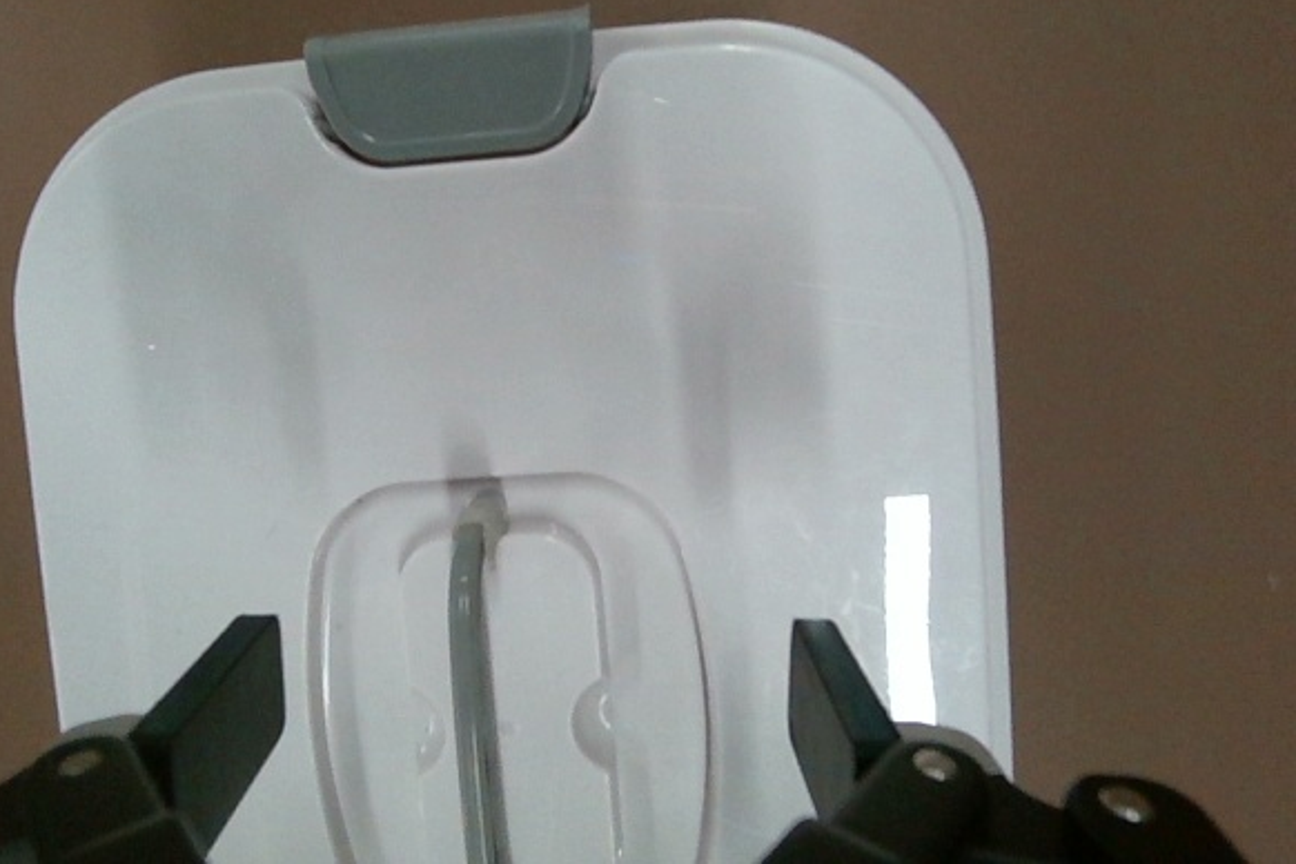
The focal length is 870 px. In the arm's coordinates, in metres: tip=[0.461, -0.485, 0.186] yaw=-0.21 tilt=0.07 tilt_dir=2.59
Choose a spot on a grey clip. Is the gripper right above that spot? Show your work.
Grey clip: at (473, 90)
Spot straight below the gripper: (558, 590)
Gap right in the picture ≈ -0.015 m
Gap up in the picture ≈ 0.115 m
Picture right, in the arm's axes = (cos(yaw), sin(yaw)) = (cos(-0.21), sin(-0.21)) = (0.978, -0.208)
Picture up, in the arm's axes = (-sin(yaw), cos(yaw)) = (0.208, 0.978)
Move = gap right * picture right + gap up * picture up = -0.015 * (0.978, -0.208) + 0.115 * (0.208, 0.978) = (0.009, 0.116) m
New position = tip + move = (0.461, -0.485) + (0.009, 0.116) = (0.470, -0.369) m
Distance to move = sqrt(0.009^2 + 0.116^2) = 0.116 m
Lined up (within 0.02 m)? 0.116 >= 0.02, so no
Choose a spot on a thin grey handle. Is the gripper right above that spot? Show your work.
Thin grey handle: at (482, 524)
Spot straight below the gripper: (558, 590)
Gap right in the picture ≈ -0.017 m
Gap up in the picture ≈ 0.017 m
Picture right, in the arm's axes = (cos(yaw), sin(yaw)) = (cos(-0.21), sin(-0.21)) = (0.978, -0.208)
Picture up, in the arm's axes = (-sin(yaw), cos(yaw)) = (0.208, 0.978)
Move = gap right * picture right + gap up * picture up = -0.017 * (0.978, -0.208) + 0.017 * (0.208, 0.978) = (-0.013, 0.020) m
New position = tip + move = (0.461, -0.485) + (-0.013, 0.020) = (0.448, -0.465) m
Distance to move = sqrt((-0.013)^2 + 0.020^2) = 0.024 m
Lined up (within 0.02 m)? 0.024 >= 0.02, so no
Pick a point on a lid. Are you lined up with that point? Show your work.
Lid: at (684, 330)
Spot straight below the gripper: (558, 590)
Gap right in the picture ≈ 0.031 m
Gap up in the picture ≈ 0.061 m
Picture right, in the arm's axes = (cos(yaw), sin(yaw)) = (cos(-0.21), sin(-0.21)) = (0.978, -0.208)
Picture up, in the arm's axes = (-sin(yaw), cos(yaw)) = (0.208, 0.978)
Move = gap right * picture right + gap up * picture up = 0.031 * (0.978, -0.208) + 0.061 * (0.208, 0.978) = (0.043, 0.053) m
New position = tip + move = (0.461, -0.485) + (0.043, 0.053) = (0.504, -0.432) m
Distance to move = sqrt(0.043^2 + 0.053^2) = 0.068 m
Lined up (within 0.02 m)? 0.068 >= 0.02, so no
